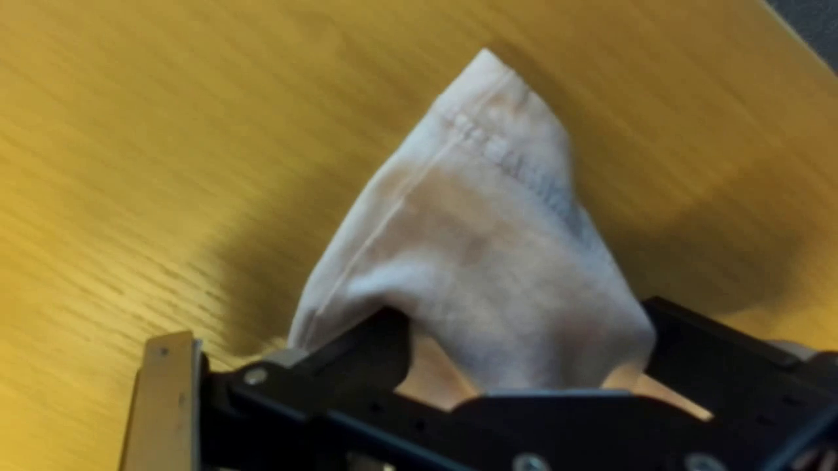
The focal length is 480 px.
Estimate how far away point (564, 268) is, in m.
0.129
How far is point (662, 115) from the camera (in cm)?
12.7
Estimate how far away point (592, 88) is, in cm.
12.3
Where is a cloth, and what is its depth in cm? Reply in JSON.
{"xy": [467, 246], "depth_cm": 12.8}
